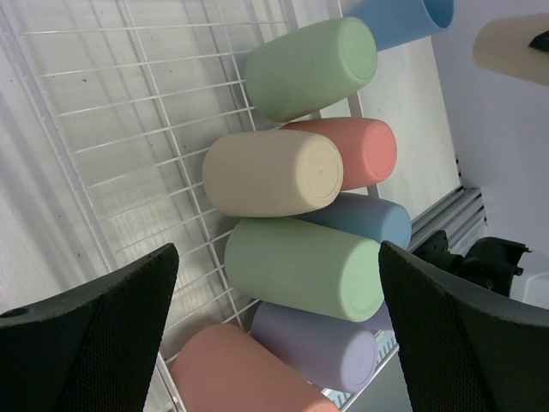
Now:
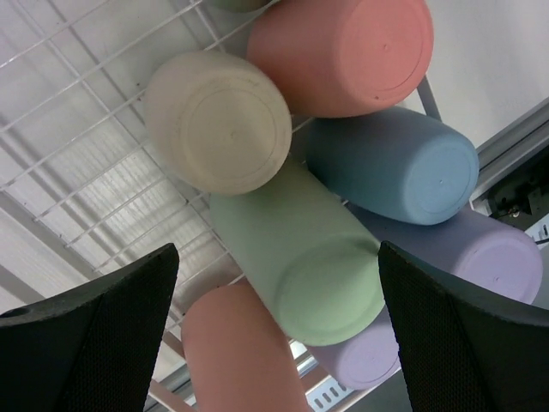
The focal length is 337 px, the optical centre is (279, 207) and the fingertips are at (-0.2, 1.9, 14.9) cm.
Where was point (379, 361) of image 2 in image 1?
[364, 367]
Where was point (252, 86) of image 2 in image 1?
[335, 150]
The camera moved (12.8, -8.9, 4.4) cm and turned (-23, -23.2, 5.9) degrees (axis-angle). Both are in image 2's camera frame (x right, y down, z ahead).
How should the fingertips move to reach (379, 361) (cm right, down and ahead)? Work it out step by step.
Match in image 1: (364, 367)
Lens distortion: small
Corrected for the turn = (364, 367) rotated by (23, 23.2, -5.9) degrees = (530, 218)
Disparity in x = 530 - 379 = 151 px
Pixels from centre = 530 - 279 = 251 px
Depth = (focal length * move right - pixels from centre * move ahead) / disparity = (337 * 12.8 - 251 * 4.4) / 151 = (4313.6 - 1104.4) / 151 = 3209.2 / 151 = 21.3 cm
Right of the camera = (x - centre x) * depth / focal length = (379 - 279) * 21.3 / 337 = 6.3 cm
Down from the camera = (y - centre y) * depth / focal length = (361 - 207) * 21.3 / 337 = 9.7 cm
From the fingertips = (right, down, depth) - fingertips = (6.3, 9.7, 21.3) - (-0.2, 1.9, 14.9) = (6.5, 7.8, 6.4) cm
Is that point where the fingertips would close? no
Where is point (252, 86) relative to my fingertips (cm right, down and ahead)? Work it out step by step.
Match in image 1: (335, 150)
Lens distortion: small
Corrected for the turn = (335, 150) rotated by (23, 23.2, -5.9) degrees = (508, -56)
Disparity in x = 508 - 252 = 256 px
Pixels from centre = 508 - 279 = 229 px
Depth = (focal length * move right - pixels from centre * move ahead) / disparity = (337 * 12.8 - 229 * 4.4) / 256 = (4313.6 - 1007.6) / 256 = 3306 / 256 = 12.9 cm
Right of the camera = (x - centre x) * depth / focal length = (252 - 279) * 12.9 / 337 = -1.0 cm
Down from the camera = (y - centre y) * depth / focal length = (86 - 207) * 12.9 / 337 = -4.6 cm
From the fingertips = (right, down, depth) - fingertips = (-1.0, -4.6, 12.9) - (-0.2, 1.9, 14.9) = (-0.8, -6.5, -2.0) cm
Is that point where the fingertips would close? no
